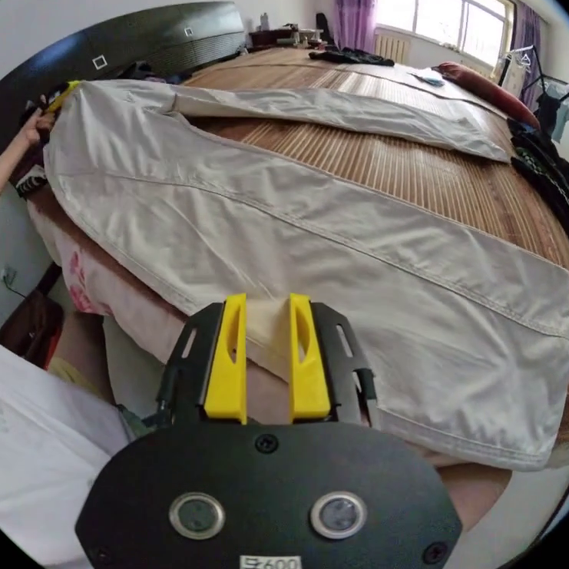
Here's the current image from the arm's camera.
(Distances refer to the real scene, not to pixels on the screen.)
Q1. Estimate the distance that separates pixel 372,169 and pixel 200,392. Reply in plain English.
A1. Estimated: 35.3 cm.

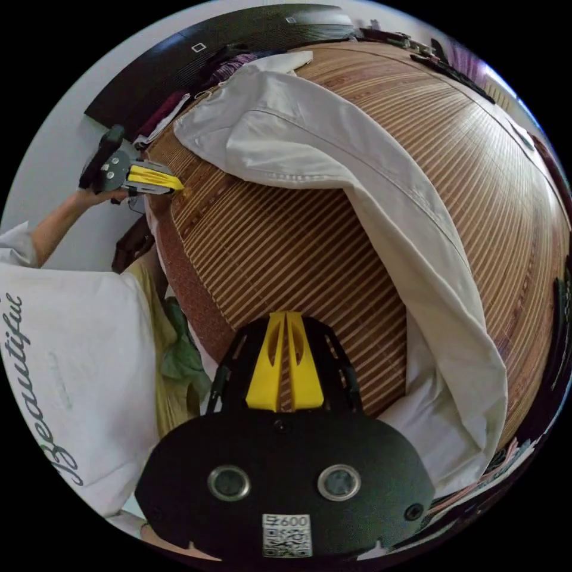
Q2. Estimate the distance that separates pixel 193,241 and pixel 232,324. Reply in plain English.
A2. Estimated: 14.7 cm.

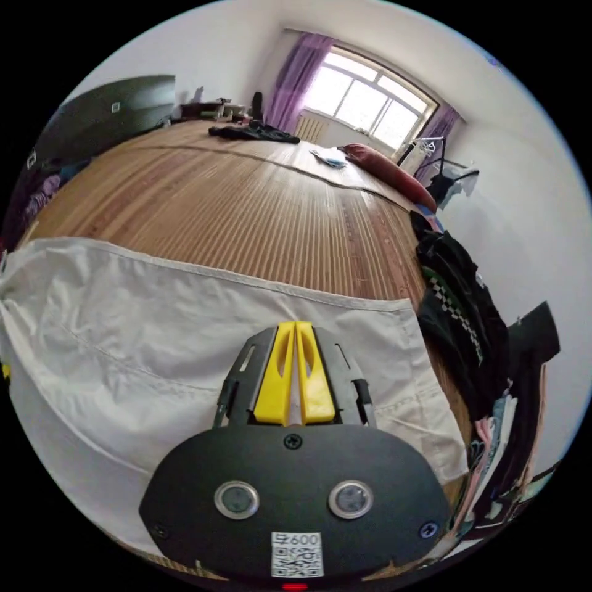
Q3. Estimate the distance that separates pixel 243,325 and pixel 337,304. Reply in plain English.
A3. Estimated: 13.1 cm.

